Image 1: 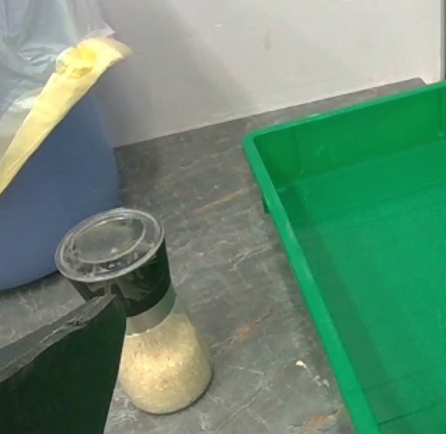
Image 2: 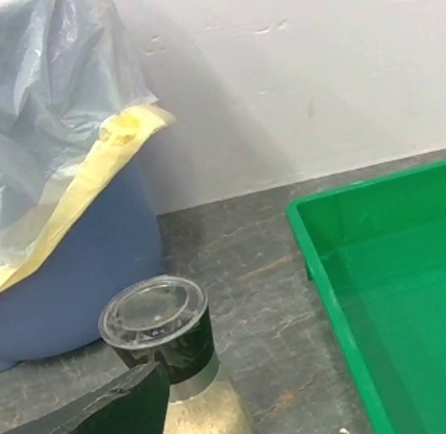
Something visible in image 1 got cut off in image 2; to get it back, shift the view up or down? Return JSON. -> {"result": "down"}
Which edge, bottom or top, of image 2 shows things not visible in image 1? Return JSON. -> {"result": "top"}
